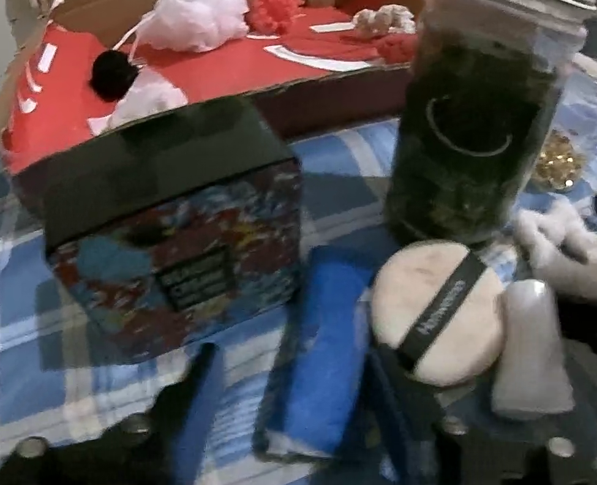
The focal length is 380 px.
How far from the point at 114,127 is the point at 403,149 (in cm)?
16.0

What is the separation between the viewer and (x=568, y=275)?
5.22 inches

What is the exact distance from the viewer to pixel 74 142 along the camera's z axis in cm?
18.6

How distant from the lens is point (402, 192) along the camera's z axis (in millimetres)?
144

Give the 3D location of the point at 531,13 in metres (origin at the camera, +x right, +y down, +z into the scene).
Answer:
(0.061, -0.061, 0.071)

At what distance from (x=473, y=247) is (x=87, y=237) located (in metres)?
0.14

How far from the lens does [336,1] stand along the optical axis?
0.39 m

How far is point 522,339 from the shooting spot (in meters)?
0.11

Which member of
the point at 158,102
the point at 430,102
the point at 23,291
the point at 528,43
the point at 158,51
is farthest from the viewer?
the point at 158,51

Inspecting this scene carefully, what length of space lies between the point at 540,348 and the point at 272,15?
1.113ft

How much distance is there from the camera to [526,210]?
159 millimetres

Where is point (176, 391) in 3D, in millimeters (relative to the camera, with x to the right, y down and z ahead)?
(-32, 39, 90)

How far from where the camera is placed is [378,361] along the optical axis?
10.4 centimetres

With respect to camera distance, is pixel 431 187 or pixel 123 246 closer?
pixel 123 246

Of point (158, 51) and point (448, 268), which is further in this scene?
point (158, 51)

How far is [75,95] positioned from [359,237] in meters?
0.22

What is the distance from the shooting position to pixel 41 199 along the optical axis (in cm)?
15.4

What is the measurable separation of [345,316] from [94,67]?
0.830ft

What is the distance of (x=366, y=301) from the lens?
0.13 metres

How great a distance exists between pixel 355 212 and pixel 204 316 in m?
0.09

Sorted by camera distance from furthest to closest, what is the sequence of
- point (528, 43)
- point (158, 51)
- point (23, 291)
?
point (158, 51)
point (23, 291)
point (528, 43)

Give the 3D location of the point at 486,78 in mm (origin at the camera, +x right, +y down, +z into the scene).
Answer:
(54, -48, 92)

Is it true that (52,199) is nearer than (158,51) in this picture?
Yes
